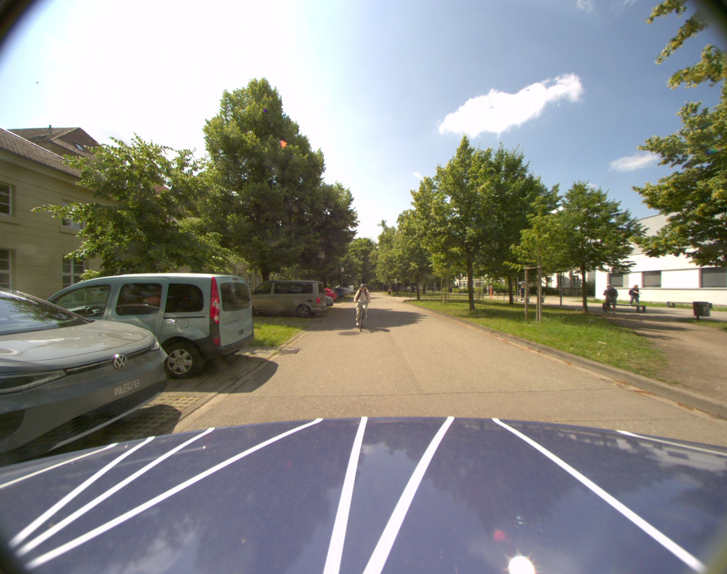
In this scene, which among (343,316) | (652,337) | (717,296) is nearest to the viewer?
(652,337)

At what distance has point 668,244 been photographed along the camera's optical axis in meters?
8.68

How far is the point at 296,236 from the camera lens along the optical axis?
589 inches

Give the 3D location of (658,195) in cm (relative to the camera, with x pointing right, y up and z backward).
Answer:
(967, 311, -842)

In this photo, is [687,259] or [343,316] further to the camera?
[343,316]

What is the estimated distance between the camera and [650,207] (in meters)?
8.99

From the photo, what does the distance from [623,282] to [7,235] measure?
4426cm

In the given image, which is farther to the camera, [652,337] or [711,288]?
[711,288]

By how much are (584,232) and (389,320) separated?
11706 millimetres

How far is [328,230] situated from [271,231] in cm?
345

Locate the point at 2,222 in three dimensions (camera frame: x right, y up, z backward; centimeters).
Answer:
(-1699, 314, -1195)

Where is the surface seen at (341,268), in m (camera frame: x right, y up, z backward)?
(-2.97, 2.62, -31.98)

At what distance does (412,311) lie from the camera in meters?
16.8

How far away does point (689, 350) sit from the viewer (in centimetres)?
604

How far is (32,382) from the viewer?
2.08 metres

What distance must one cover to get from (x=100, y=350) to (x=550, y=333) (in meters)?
9.35

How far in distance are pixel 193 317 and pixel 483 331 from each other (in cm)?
798

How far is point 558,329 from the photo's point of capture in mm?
7635

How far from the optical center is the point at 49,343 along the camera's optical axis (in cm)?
289

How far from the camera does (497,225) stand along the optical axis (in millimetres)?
12233

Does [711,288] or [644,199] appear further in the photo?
[711,288]

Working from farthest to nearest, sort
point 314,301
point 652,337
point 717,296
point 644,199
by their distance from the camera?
point 717,296 → point 314,301 → point 644,199 → point 652,337

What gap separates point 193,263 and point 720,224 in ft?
56.3
